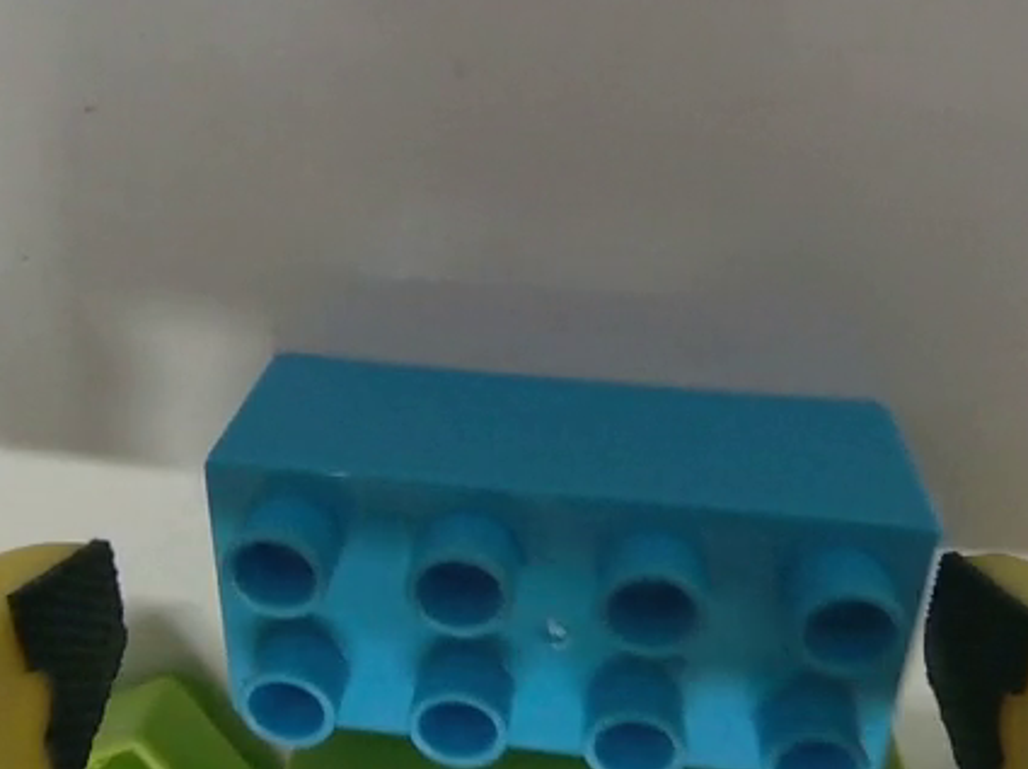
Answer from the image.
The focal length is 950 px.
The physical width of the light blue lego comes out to 0.035 m.
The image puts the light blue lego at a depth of 0.082 m.
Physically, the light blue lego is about 0.060 m in length.
